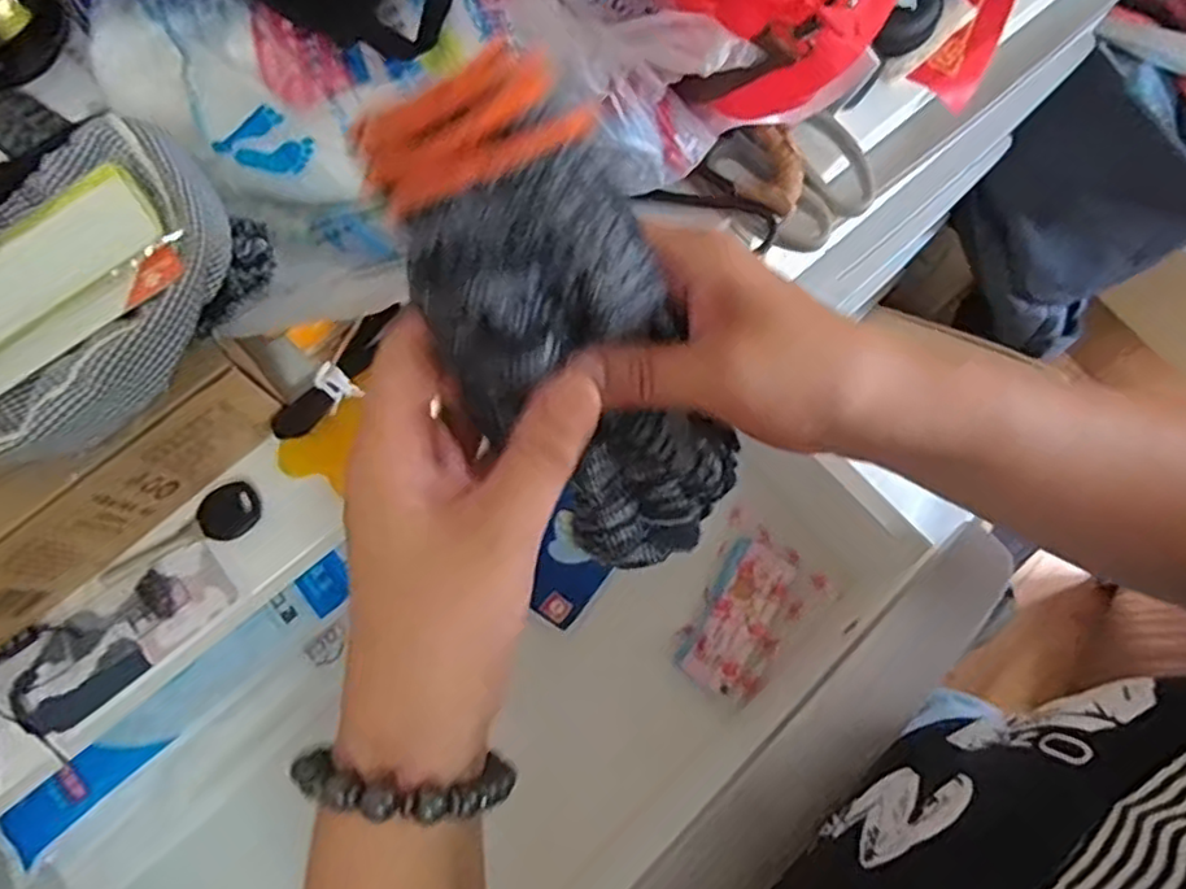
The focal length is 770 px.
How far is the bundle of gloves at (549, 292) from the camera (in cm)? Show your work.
Opposite edges: (446, 76), (656, 564)
Physical size ≈ 16.5 cm
Size in pixels = √((656 − 446)² + (564 − 76)²) = 531 px
Depth = focal length × physical size / size in pixels = 770 × 16.5 / 531 = 23.9 cm
